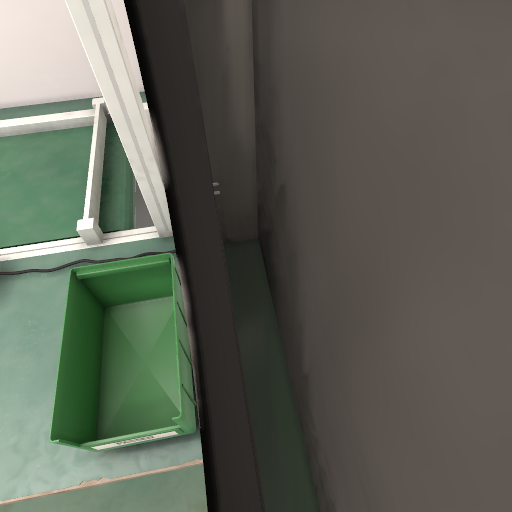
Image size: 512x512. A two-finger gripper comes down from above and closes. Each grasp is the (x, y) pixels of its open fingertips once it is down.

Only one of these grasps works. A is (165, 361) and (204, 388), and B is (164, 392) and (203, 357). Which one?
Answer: A

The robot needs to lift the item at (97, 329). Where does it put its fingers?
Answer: [[168, 319], [191, 314]]

